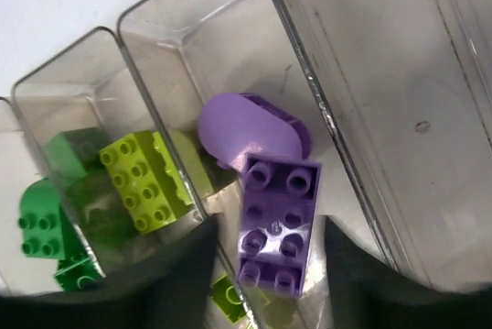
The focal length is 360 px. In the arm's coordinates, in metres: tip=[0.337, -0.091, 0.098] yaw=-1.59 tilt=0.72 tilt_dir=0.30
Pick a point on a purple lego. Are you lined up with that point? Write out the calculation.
Purple lego: pixel (280, 185)
Where the gripper would land if it went straight down: (274, 218)
Error right in the picture ≈ 0.001 m
Error up in the picture ≈ 0.013 m
Picture right, in the arm's axes = (cos(yaw), sin(yaw)) = (cos(-1.59), sin(-1.59)) = (-0.019, -1.000)
Picture up, in the arm's axes = (-sin(yaw), cos(yaw)) = (1.000, -0.019)
Move = error right · picture right + error up · picture up = 0.001 · (-0.019, -1.000) + 0.013 · (1.000, -0.019) = (0.013, -0.001) m
Target = tip + move = (0.337, -0.091) + (0.013, -0.001) = (0.350, -0.092) m
Length of the move = √(0.013² + (-0.001)²) = 0.013 m
Lined up (within 0.02 m)? 0.013 < 0.02, so yes
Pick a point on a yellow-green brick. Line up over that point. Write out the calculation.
Yellow-green brick: pixel (135, 167)
Where the gripper would land if it went straight down: (274, 218)
Error right in the picture ≈ -0.111 m
Error up in the picture ≈ 0.009 m
Picture right, in the arm's axes = (cos(yaw), sin(yaw)) = (cos(-1.59), sin(-1.59)) = (-0.019, -1.000)
Picture up, in the arm's axes = (-sin(yaw), cos(yaw)) = (1.000, -0.019)
Move = error right · picture right + error up · picture up = -0.111 · (-0.019, -1.000) + 0.009 · (1.000, -0.019) = (0.011, 0.111) m
Target = tip + move = (0.337, -0.091) + (0.011, 0.111) = (0.348, 0.020) m
Length of the move = √(0.011² + 0.111²) = 0.112 m
Lined up already (within 0.02 m)? 0.112 ≥ 0.02, so no
